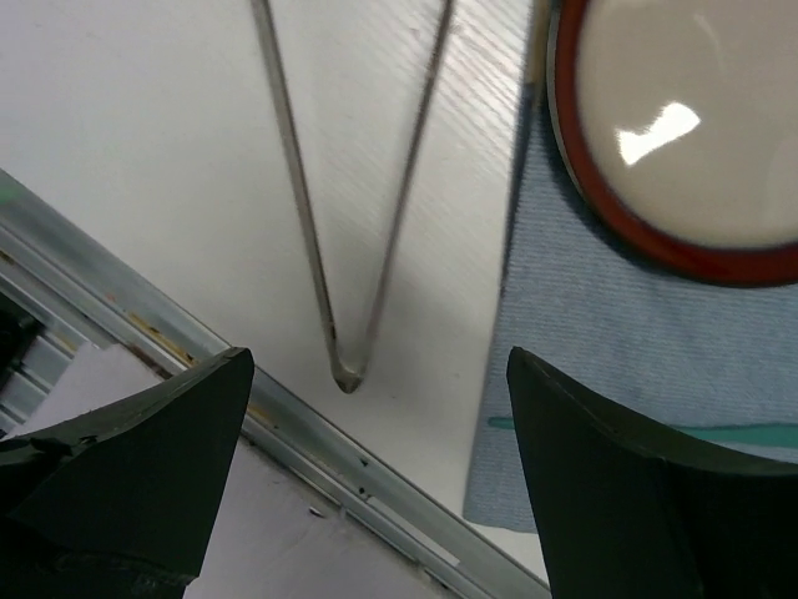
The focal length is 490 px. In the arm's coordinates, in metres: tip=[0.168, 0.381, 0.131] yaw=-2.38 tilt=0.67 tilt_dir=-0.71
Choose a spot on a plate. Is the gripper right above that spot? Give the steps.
Plate: pixel (680, 256)
Going straight down, the gripper lands at: (404, 291)
Offset right in the image ~ 0.134 m
Offset up in the image ~ 0.024 m
Image right, in the arm's axes = (cos(yaw), sin(yaw)) = (cos(-2.38), sin(-2.38)) = (-0.724, -0.690)
Image up, in the arm's axes = (-sin(yaw), cos(yaw)) = (0.690, -0.724)
Move = offset right * image right + offset up * image up = 0.134 * (-0.724, -0.690) + 0.024 * (0.690, -0.724) = (-0.080, -0.110) m
New position = tip + move = (0.168, 0.381) + (-0.080, -0.110) = (0.088, 0.271) m
Distance to move = sqrt((-0.080)**2 + (-0.110)**2) = 0.136 m
Lined up (within 0.02 m)? 0.136 >= 0.02, so no
